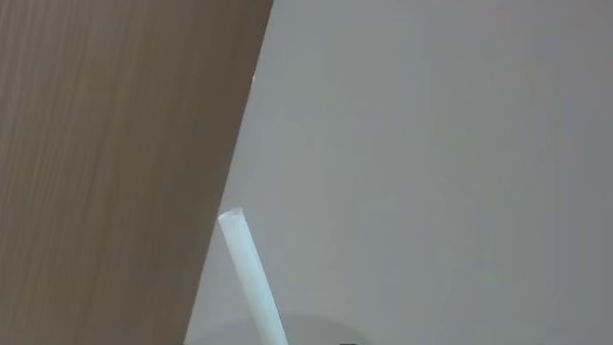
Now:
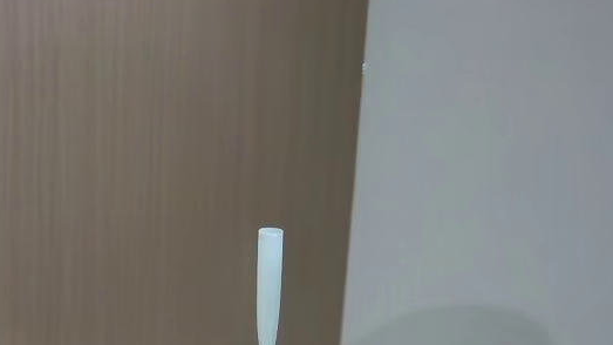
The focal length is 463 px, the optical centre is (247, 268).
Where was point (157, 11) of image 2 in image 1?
out of view
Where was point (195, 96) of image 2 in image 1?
[65, 29]
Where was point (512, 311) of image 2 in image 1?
[349, 328]
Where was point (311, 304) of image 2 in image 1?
[160, 293]
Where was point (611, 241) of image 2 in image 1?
[437, 276]
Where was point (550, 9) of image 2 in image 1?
[424, 59]
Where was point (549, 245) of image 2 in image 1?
[389, 271]
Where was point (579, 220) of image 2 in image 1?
[417, 252]
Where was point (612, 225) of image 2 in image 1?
[440, 262]
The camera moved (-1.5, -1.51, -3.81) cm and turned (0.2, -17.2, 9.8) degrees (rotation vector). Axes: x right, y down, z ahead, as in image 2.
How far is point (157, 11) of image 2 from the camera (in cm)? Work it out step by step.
In image 1: out of view, so can't triangulate
Estimated depth: about 46.3 cm
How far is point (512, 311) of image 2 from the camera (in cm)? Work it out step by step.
In image 1: (349, 328)
Lens distortion: small
Corrected for the turn = (349, 328) rotated by (-0.2, 17.2, -9.8) degrees = (520, 304)
Disparity in x = 520 - 512 = 8 px, too small to triangulate
Estimated depth: about 68.7 cm
